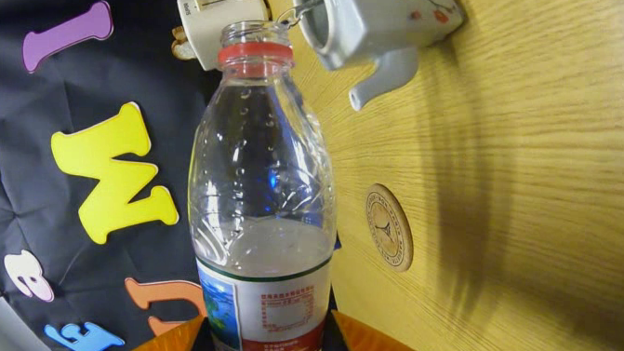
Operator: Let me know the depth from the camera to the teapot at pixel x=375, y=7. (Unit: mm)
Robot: roughly 82 millimetres
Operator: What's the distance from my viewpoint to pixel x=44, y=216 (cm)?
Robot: roughly 58.5 centimetres
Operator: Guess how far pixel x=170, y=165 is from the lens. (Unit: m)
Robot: roughly 0.614 metres
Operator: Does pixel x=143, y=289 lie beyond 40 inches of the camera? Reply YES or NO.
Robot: NO
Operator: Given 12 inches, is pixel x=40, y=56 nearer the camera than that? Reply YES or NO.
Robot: NO
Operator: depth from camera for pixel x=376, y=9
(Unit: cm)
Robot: roughly 8.3 centimetres
